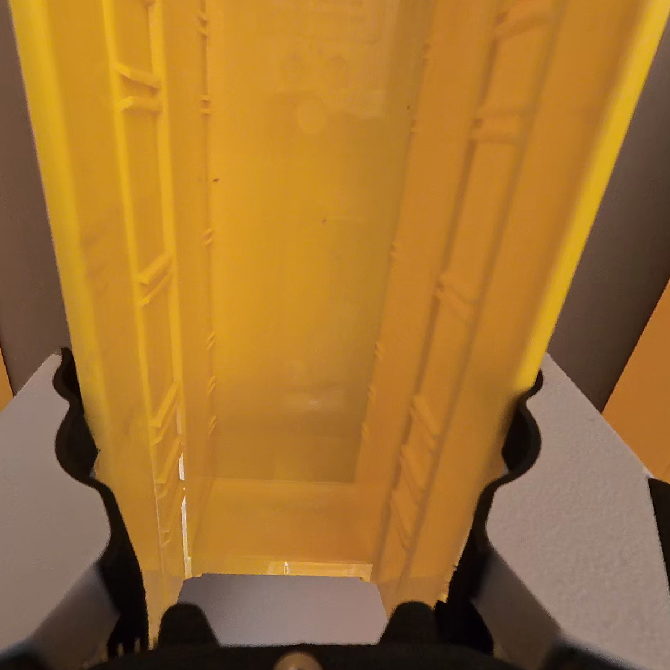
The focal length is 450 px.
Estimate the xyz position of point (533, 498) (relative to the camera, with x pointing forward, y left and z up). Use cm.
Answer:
(7.7, -3.4, -2.8)

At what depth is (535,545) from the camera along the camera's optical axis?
0.069 m

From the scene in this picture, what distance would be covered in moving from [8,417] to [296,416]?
144 millimetres

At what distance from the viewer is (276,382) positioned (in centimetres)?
21.5

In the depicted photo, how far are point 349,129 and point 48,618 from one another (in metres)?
0.173

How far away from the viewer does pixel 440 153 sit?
0.507 ft

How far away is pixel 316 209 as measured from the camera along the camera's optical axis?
18.6 cm

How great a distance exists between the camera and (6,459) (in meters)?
0.079

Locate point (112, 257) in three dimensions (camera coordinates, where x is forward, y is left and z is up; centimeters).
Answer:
(10.3, 5.2, 1.8)

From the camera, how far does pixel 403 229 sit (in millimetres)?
184

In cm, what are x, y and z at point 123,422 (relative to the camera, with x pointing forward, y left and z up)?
(11.5, 5.7, -2.4)

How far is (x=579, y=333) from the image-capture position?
0.224 meters

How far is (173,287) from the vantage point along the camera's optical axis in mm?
144

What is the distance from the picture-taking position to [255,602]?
0.931ft
